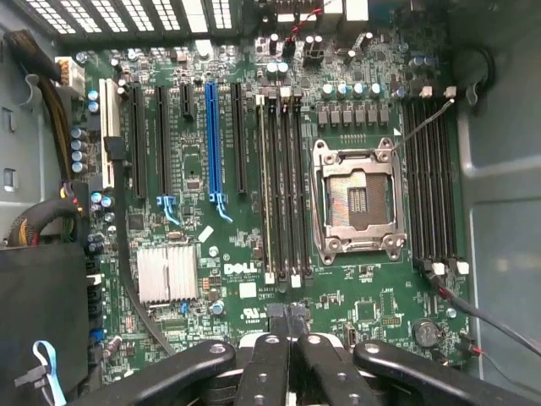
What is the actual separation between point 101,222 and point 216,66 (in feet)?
0.52

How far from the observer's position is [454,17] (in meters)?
0.28

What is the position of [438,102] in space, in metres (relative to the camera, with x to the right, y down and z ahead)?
(0.142, -0.088, 0.279)

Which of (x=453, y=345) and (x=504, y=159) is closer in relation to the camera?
(x=504, y=159)

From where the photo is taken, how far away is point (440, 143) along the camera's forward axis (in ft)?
0.92

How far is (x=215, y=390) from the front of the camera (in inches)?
3.65

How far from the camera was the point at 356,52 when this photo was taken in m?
0.28

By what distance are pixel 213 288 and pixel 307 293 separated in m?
0.08

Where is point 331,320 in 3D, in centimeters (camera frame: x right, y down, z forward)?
(5.1, 9.4, 27.4)

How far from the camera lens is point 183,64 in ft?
0.90

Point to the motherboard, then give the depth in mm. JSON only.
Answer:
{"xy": [253, 255], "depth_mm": 272}

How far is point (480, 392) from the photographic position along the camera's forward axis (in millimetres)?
79

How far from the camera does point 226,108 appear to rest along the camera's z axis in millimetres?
276

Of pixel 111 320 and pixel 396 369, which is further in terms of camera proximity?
pixel 111 320

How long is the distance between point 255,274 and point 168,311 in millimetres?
76

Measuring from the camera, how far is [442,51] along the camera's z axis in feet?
0.94

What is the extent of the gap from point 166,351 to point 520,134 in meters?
0.31

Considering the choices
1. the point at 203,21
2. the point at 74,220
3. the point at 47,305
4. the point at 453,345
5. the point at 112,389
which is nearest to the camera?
the point at 112,389
